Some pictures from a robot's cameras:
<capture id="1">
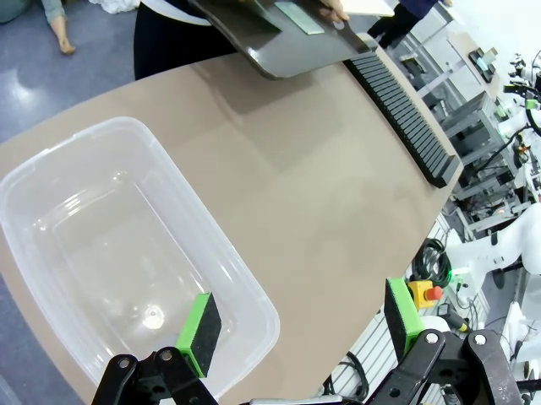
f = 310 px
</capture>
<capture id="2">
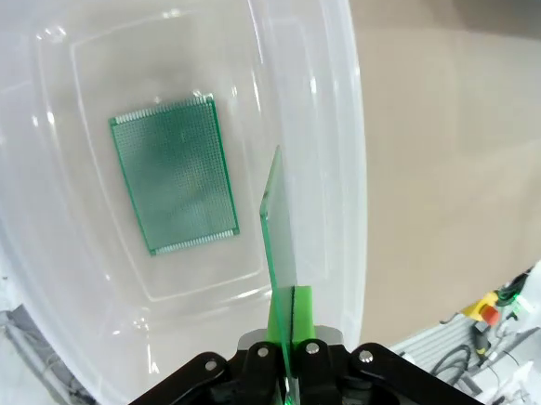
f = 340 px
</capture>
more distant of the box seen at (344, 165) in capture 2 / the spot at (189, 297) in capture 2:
spot at (189, 297) in capture 2
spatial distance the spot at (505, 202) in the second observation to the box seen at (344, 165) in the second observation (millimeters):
361
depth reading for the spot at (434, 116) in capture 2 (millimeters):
311
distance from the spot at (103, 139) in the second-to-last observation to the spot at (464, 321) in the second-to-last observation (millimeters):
1112
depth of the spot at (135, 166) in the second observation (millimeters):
247
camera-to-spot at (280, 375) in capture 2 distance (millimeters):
100
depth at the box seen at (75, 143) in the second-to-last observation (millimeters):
299
